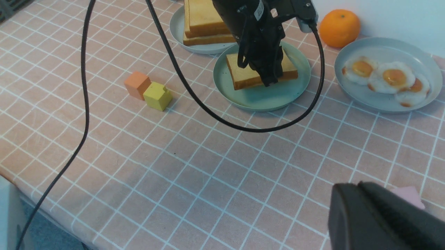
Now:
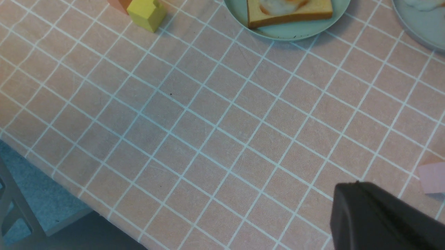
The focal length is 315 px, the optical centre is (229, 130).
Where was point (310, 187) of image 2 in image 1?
[294, 221]
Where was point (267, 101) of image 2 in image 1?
[252, 154]
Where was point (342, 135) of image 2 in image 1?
[315, 177]
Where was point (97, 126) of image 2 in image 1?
[113, 181]
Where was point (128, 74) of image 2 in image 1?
[141, 141]
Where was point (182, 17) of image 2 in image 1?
[184, 100]
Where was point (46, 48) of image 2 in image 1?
[77, 126]
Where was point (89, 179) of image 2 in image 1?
[104, 225]
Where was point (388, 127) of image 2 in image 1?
[353, 169]
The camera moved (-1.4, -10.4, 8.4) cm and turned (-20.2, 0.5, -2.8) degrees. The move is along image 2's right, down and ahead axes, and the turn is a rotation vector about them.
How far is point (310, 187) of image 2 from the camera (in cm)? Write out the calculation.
Same point in image 1: (294, 221)
Lens distortion: small
With the camera's turn undone = (294, 221) rotated by (20.2, -0.5, 2.8) degrees = (287, 110)
Disparity in y = 110 − 187 = -77 px
Pixels from centre = 110 − 130 = -20 px
Depth = (focal length × move down − pixels from centre × move ahead) / disparity = (315 × (-10.4) − (-20) × 8.4) / (-77) = (-3276 − (-168)) / (-77) = -3108 / (-77) = 40.4 cm
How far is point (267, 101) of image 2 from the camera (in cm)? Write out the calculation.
Same point in image 1: (252, 154)
Lens distortion: small
With the camera's turn undone = (252, 154) rotated by (20.2, -0.5, 2.8) degrees = (252, 42)
Disparity in y = 42 − 101 = -59 px
Pixels from centre = 42 − 130 = -88 px
Depth = (focal length × move down − pixels from centre × move ahead) / disparity = (315 × (-10.4) − (-88) × 8.4) / (-59) = (-3276 − (-739.2)) / (-59) = -2536.8 / (-59) = 43.0 cm
